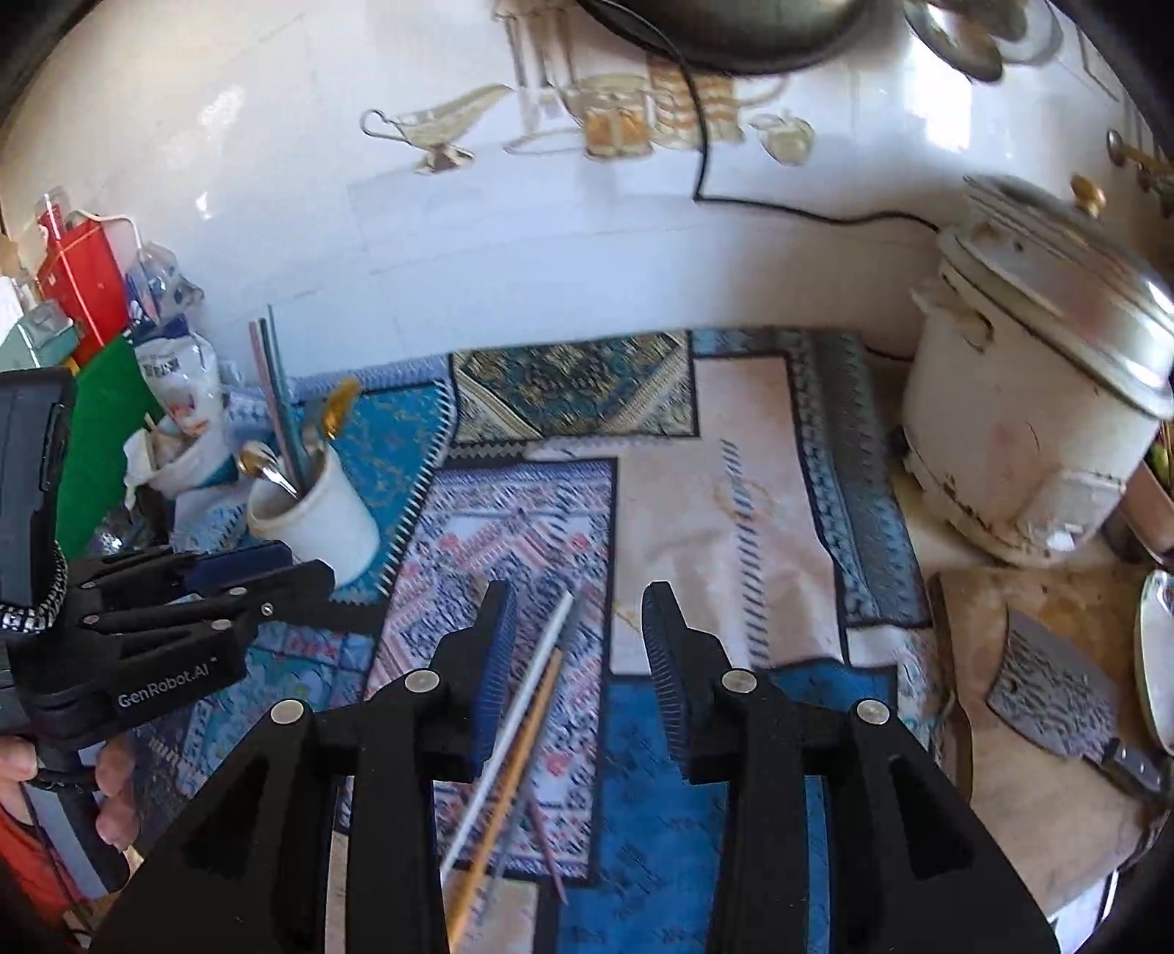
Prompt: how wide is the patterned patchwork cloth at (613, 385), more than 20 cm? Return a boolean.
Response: False

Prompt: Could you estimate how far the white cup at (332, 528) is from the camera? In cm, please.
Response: 31 cm.

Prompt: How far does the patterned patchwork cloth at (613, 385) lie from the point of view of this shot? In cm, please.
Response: 43 cm.

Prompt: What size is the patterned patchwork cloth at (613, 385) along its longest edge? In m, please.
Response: 0.24 m.

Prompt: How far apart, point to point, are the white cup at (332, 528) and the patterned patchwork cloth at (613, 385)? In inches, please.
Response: 11 in.

